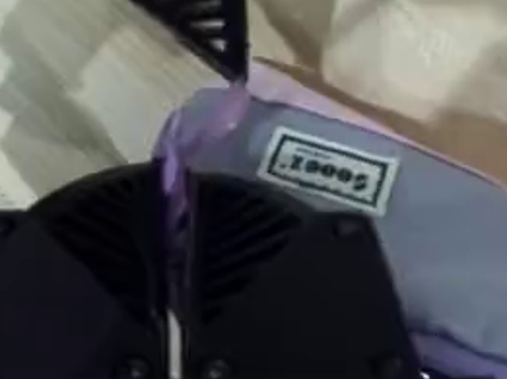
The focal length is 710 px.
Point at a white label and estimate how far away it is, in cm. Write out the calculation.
Position in the image: (317, 166)
Endpoints: (267, 152), (392, 189)
Span in pixels = √((392 - 267)² + (189 - 152)²) = 130 px
Real span ≈ 3.7 cm
Distance = focal length × real span / span in pixels = 710 × 3.7 / 130 = 20.2 cm
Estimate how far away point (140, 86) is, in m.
0.302
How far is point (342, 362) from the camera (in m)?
0.127
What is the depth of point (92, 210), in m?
0.172
